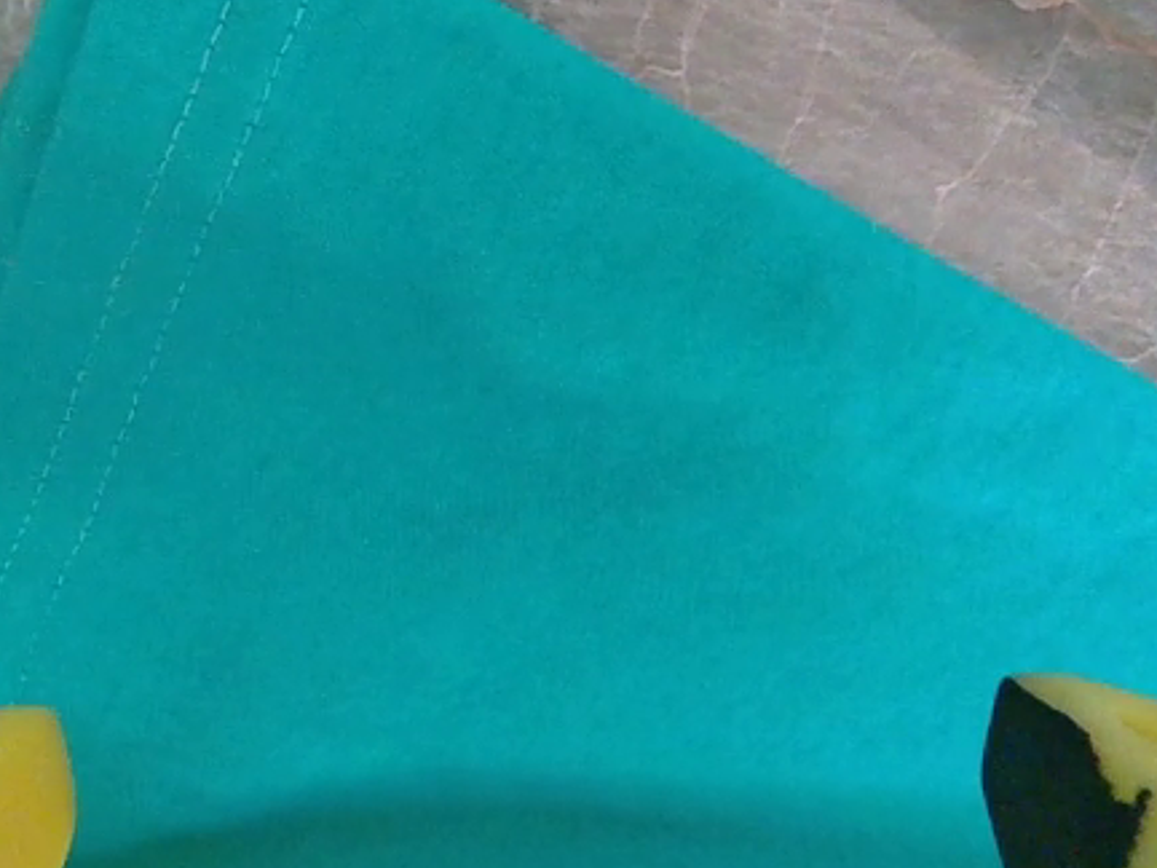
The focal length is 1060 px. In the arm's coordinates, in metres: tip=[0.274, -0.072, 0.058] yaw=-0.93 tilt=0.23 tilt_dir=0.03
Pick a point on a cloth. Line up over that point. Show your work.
Cloth: pixel (518, 539)
Spot straight below the gripper: (479, 519)
Gap right in the picture ≈ 0.005 m
Gap up in the picture ≈ -0.004 m
Picture right, in the arm's axes = (cos(yaw), sin(yaw)) = (cos(-0.93), sin(-0.93)) = (0.598, -0.802)
Picture up, in the arm's axes = (-sin(yaw), cos(yaw)) = (0.802, 0.598)
Move = gap right · picture right + gap up · picture up = 0.005 · (0.598, -0.802) + (-0.004) · (0.802, 0.598) = (0.000, -0.006) m
New position = tip + move = (0.274, -0.072) + (0.000, -0.006) = (0.274, -0.078) m
Distance to move = √(0.000² + (-0.006)²) = 0.006 m
Lined up to begin with (within 0.02 m)? 0.006 < 0.02, so yes
